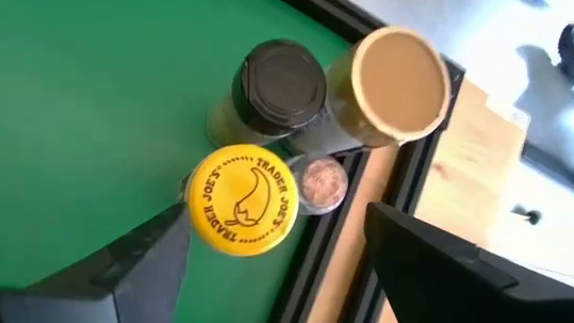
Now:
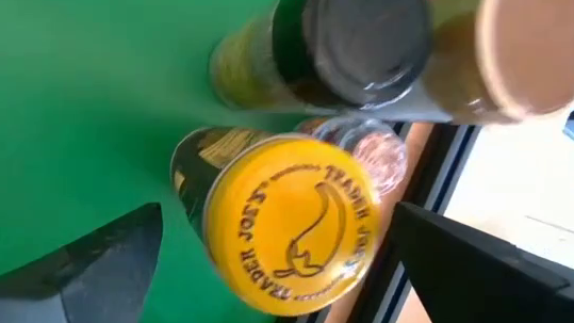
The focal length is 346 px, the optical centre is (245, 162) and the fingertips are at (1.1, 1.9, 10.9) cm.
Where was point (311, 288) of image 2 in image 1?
[251, 235]
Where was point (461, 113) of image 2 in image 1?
[361, 136]
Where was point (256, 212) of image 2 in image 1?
[214, 183]
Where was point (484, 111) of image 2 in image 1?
[369, 131]
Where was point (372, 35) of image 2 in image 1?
[288, 87]
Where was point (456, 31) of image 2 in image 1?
[345, 85]
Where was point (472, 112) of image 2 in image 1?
[364, 133]
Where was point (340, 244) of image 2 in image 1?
[268, 207]
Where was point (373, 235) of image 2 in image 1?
[291, 204]
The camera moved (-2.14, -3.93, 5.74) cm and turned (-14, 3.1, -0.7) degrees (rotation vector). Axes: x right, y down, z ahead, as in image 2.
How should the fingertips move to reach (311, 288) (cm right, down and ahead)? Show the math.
Match in image 1: (251, 235)
Lens distortion: small
Without the rotation = (251, 235) rotated by (14, -3.1, 0.7) degrees = (232, 149)
Parallax in y = 149 − 288 = -139 px
Pixels from centre = 149 − 162 = -13 px
Depth = (focal length × move down − pixels from centre × move ahead) / parallax = (346 × (-3.93) − (-13) × 5.74) / (-139) = (-1359.78 − (-74.62)) / (-139) = -1285.16 / (-139) = 9.2 cm
Right of the camera = (x − centre x) × depth / focal length = (311 − 245) × 9.2 / 346 = 1.8 cm
Down from the camera = (y − centre y) × depth / focal length = (288 − 162) × 9.2 / 346 = 3.4 cm
From the fingertips = (right, down, depth) − fingertips = (1.8, 3.4, 9.2) − (1.1, 1.9, 10.9) = (0.7, 1.5, -1.7) cm
Between the fingers? yes
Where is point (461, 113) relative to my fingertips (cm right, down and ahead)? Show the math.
Match in image 1: (361, 136)
Lens distortion: small
Without the rotation = (361, 136) rotated by (14, -3.1, 0.7) degrees = (346, 50)
Parallax in x = 346 − 461 = -115 px
Pixels from centre = 346 − 245 = 101 px
Depth = (focal length × move right − pixels from centre × move ahead) / parallax = (346 × (-2.14) − 101 × 5.74) / (-115) = (-740.44 − 579.74) / (-115) = -1320.18 / (-115) = 11.5 cm
Right of the camera = (x − centre x) × depth / focal length = (461 − 245) × 11.5 / 346 = 7.2 cm
Down from the camera = (y − centre y) × depth / focal length = (113 − 162) × 11.5 / 346 = -1.6 cm
From the fingertips = (right, down, depth) − fingertips = (7.2, -1.6, 11.5) − (1.1, 1.9, 10.9) = (6.1, -3.5, 0.6) cm
Between the fingers? no
